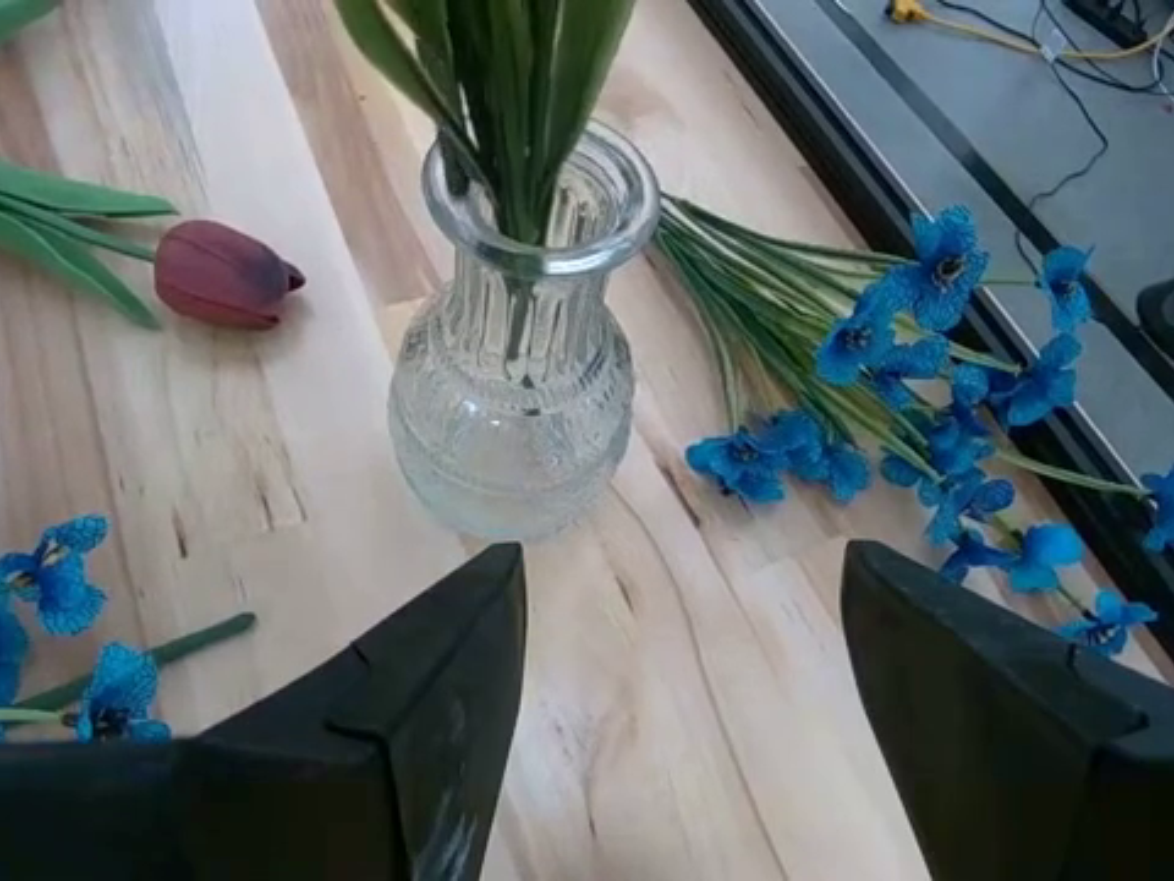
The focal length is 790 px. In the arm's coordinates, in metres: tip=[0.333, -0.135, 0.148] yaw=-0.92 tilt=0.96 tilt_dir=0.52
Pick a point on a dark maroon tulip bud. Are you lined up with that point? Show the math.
Dark maroon tulip bud: at (223, 280)
Where the gripper would land if lowered vertically: (553, 787)
Offset right in the picture ≈ -0.127 m
Offset up in the picture ≈ 0.155 m
Picture right, in the arm's axes = (cos(yaw), sin(yaw)) = (cos(-0.92), sin(-0.92)) = (0.606, -0.796)
Picture up, in the arm's axes = (-sin(yaw), cos(yaw)) = (0.796, 0.606)
Move = offset right × picture right + offset up × picture up = -0.127 × (0.606, -0.796) + 0.155 × (0.796, 0.606) = (0.046, 0.195) m
New position = tip + move = (0.333, -0.135) + (0.046, 0.195) = (0.379, 0.060) m
Length of the move = √(0.046² + 0.195²) = 0.200 m
Lined up (within 0.02 m)? 0.200 ≥ 0.02, so no
